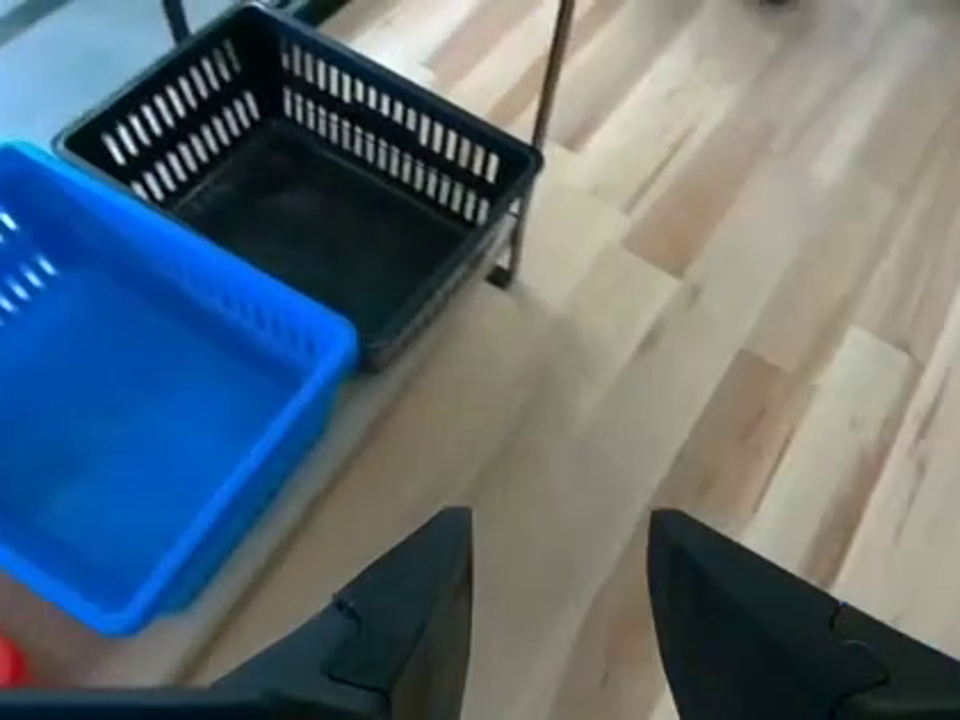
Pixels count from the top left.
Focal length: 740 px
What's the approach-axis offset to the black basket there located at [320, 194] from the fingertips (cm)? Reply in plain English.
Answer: Only counting the approach direction, the black basket there located at [320, 194] is forward of the fingertip plane by 27.2 cm.
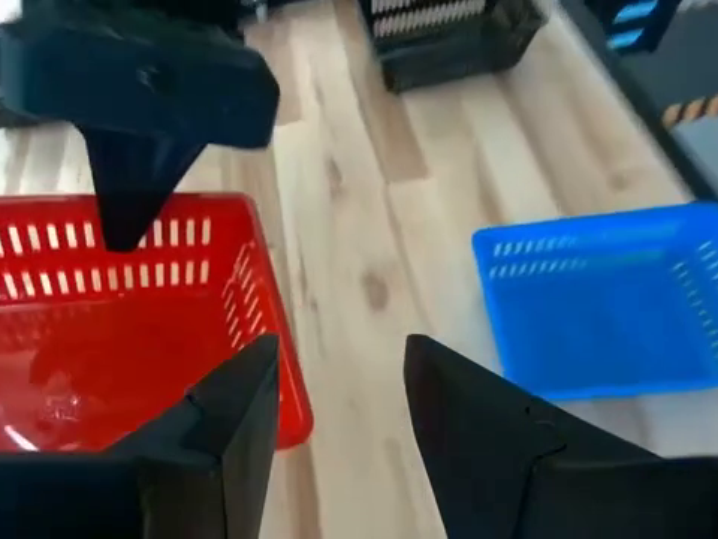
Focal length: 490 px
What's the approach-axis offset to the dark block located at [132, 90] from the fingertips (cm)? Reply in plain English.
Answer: Only counting the approach direction, the dark block located at [132, 90] is forward of the fingertip plane by 5.8 cm.
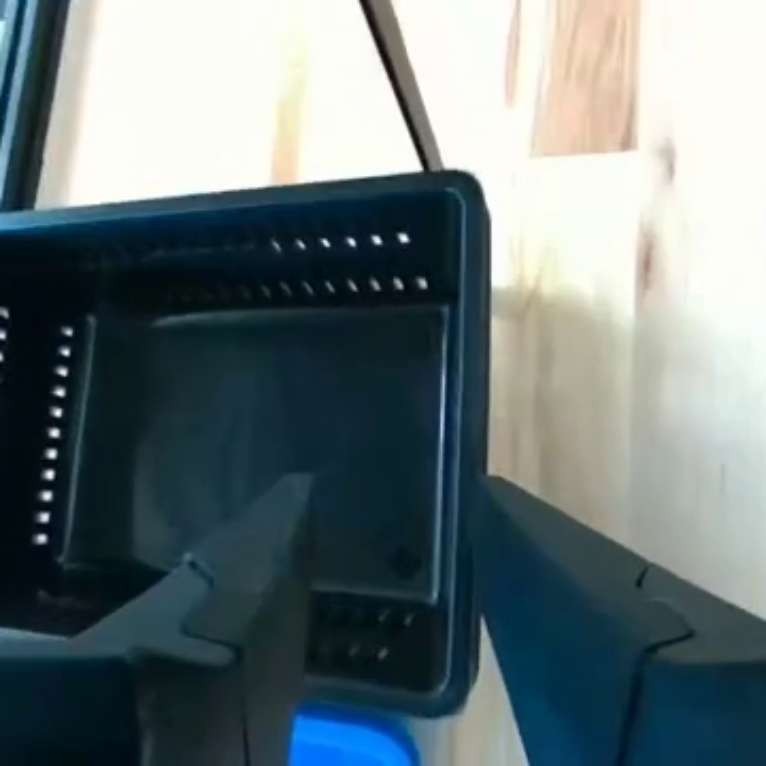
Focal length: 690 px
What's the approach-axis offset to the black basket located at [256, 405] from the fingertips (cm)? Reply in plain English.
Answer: Only counting the approach direction, the black basket located at [256, 405] is forward of the fingertip plane by 13.0 cm.
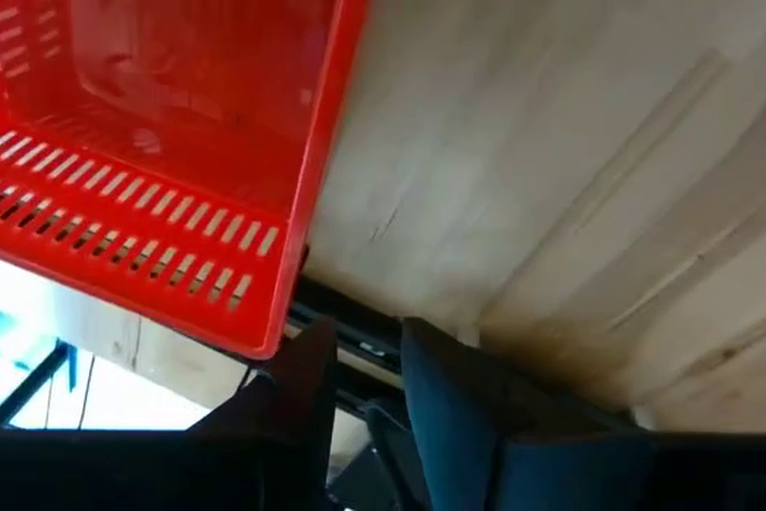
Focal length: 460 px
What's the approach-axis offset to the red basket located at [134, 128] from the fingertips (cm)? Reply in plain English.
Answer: Only counting the approach direction, the red basket located at [134, 128] is forward of the fingertip plane by 14.1 cm.
